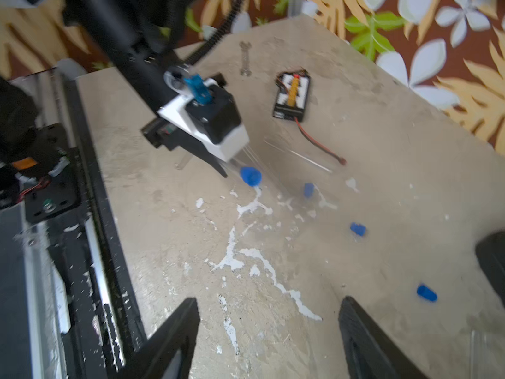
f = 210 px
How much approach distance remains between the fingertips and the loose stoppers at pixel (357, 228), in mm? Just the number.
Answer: 214
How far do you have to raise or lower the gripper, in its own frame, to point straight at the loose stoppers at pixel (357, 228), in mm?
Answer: 114 down
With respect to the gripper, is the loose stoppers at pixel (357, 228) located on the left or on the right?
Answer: right
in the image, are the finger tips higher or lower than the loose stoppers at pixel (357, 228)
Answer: lower
